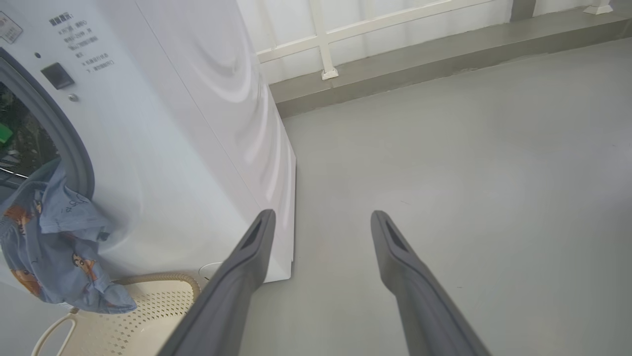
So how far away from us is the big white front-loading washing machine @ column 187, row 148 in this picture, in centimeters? 27.2cm
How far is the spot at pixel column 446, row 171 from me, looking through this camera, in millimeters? 622mm
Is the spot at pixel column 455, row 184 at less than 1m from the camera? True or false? True
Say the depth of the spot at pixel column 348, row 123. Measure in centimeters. 92.5cm
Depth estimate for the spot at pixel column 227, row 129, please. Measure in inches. 14.1in
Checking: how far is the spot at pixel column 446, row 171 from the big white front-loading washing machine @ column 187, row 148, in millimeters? 594mm
